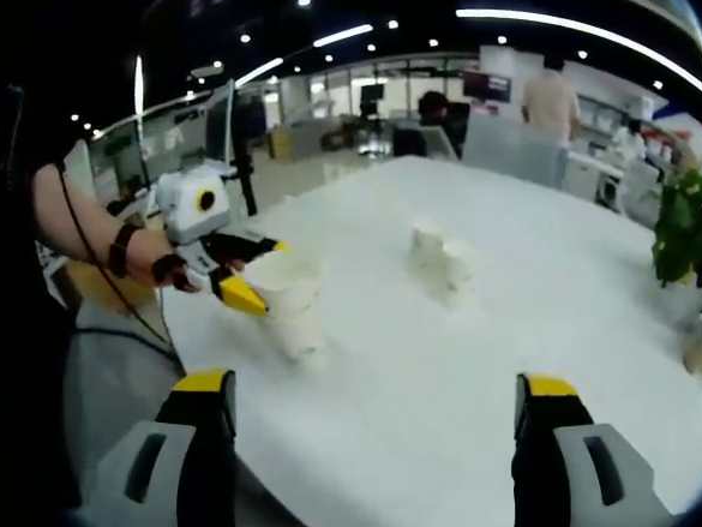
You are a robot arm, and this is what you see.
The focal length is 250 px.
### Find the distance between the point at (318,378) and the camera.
I'd say 27.2 cm.

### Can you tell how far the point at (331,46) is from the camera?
Approximately 396.0 cm.

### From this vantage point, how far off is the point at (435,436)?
19.9 cm.

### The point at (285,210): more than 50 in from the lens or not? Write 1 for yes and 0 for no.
0

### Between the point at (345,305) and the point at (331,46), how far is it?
Roughly 592.3 cm.

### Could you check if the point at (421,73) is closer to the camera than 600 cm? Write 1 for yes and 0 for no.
1

